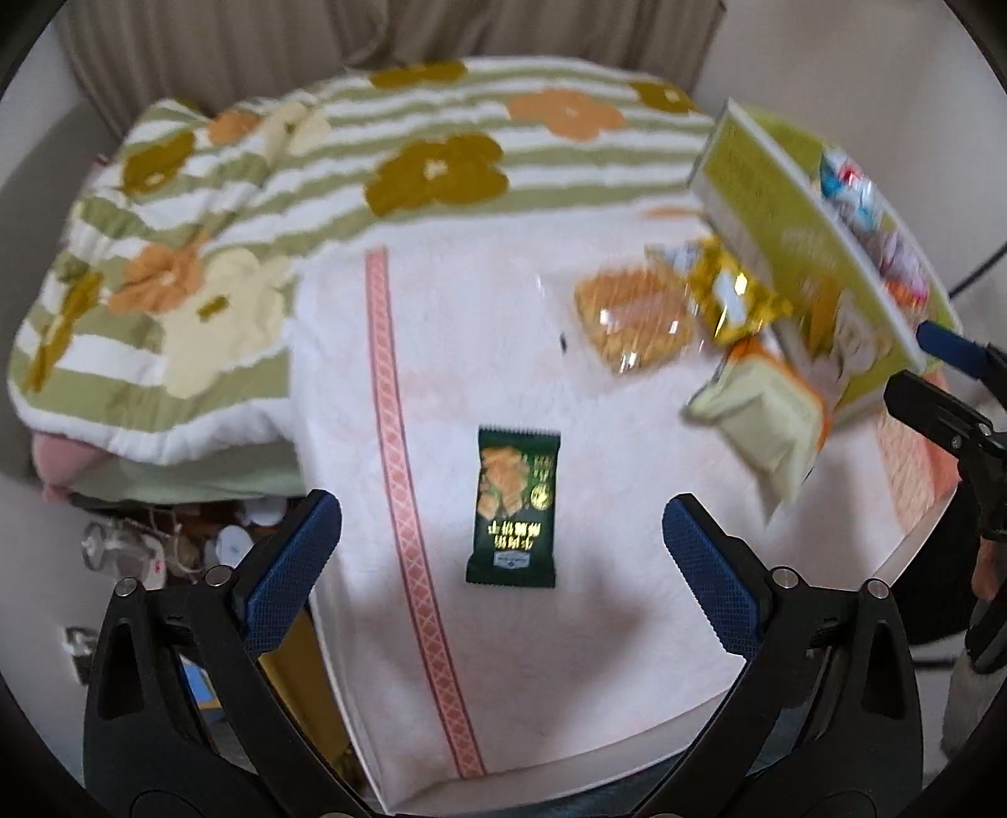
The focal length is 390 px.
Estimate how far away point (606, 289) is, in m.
0.278
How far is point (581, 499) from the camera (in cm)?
23.6
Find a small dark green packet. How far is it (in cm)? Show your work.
Position in the image: (515, 501)
Edge pixels: (476, 505), (553, 511)
Span in pixels = √((553 − 476)² + (511 − 505)²) = 77 px
True span ≈ 4.7 cm
Depth = focal length × true span ÷ span in pixels = 390 × 4.7 ÷ 77 = 23.8 cm
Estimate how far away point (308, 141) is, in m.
0.672
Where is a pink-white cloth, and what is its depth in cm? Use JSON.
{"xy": [470, 691], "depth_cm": 18.1}
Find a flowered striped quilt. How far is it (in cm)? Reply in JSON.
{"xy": [190, 353], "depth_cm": 42.4}
